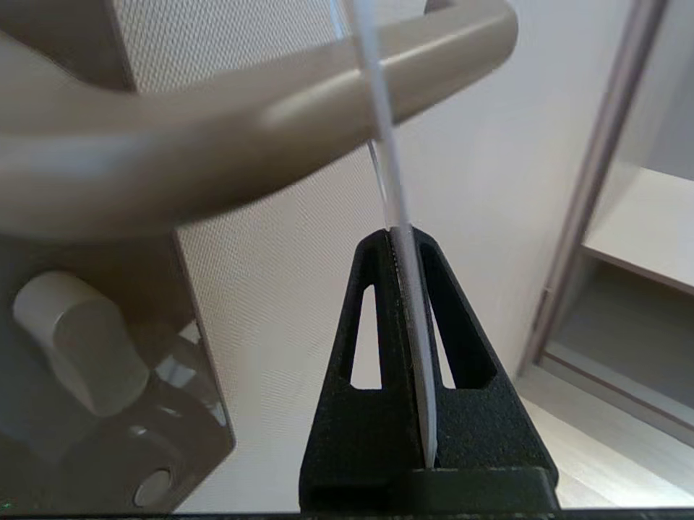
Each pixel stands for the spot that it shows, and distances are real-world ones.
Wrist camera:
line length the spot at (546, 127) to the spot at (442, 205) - 26.4 centimeters
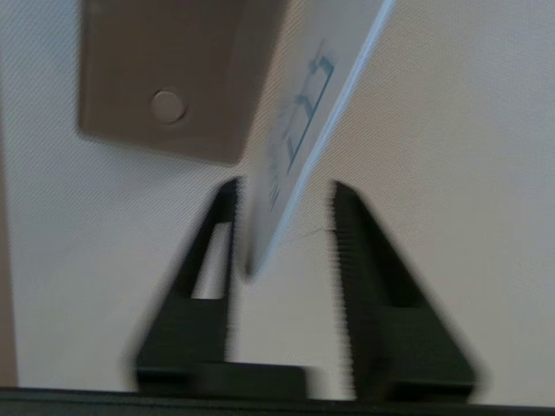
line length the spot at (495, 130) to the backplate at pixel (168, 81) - 15.3 centimeters
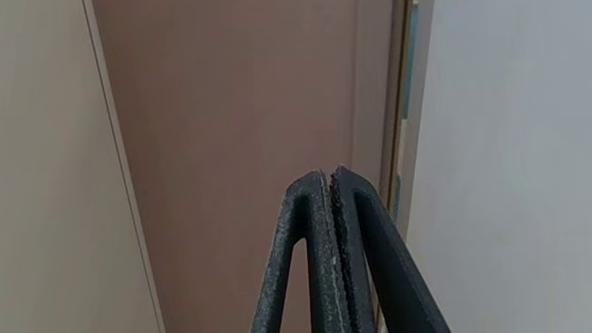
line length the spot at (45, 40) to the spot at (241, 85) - 28.1 centimeters
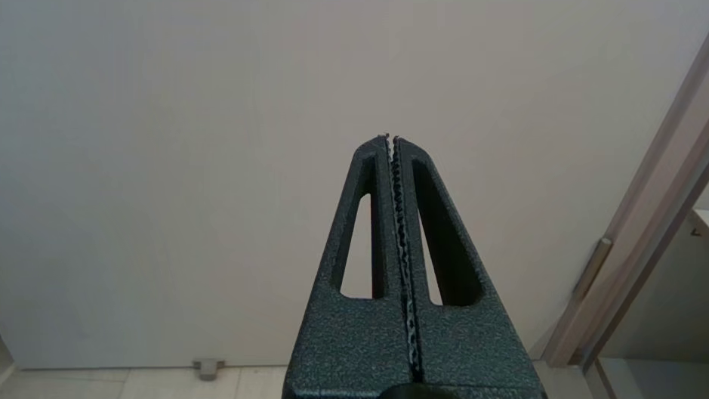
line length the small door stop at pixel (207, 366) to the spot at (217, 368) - 2.8 centimeters
